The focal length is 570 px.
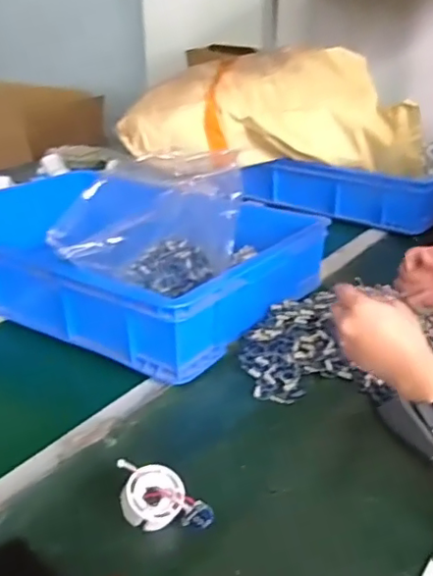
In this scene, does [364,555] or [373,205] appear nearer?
[364,555]

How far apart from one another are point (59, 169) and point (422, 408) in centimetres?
135.2

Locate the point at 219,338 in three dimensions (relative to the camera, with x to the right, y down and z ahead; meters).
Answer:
(0.005, 0.070, 0.769)

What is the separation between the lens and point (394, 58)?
211.8 cm

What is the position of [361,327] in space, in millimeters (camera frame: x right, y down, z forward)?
(151, 42, 579)

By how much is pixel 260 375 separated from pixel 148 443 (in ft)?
0.632

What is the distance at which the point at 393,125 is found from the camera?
1.243 m

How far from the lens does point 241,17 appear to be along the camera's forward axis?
6.589 feet

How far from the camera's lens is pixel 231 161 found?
2.469ft

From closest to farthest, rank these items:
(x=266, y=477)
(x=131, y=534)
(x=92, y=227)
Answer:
(x=131, y=534), (x=266, y=477), (x=92, y=227)

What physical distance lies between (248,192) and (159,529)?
3.375 ft

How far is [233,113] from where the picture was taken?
128.9 cm

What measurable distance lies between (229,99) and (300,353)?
0.732 m

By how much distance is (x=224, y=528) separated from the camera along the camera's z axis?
0.517m

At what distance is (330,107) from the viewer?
4.160ft

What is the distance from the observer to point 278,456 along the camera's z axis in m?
0.603

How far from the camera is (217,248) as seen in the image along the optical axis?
871 mm

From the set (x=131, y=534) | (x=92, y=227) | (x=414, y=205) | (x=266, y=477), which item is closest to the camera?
(x=131, y=534)

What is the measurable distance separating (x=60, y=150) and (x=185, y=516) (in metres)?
1.339

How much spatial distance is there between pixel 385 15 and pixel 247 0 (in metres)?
0.497

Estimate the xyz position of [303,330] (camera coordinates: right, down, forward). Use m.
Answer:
(0.126, 0.062, 0.803)

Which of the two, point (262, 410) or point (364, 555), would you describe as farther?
point (262, 410)

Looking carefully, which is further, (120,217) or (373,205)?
(373,205)
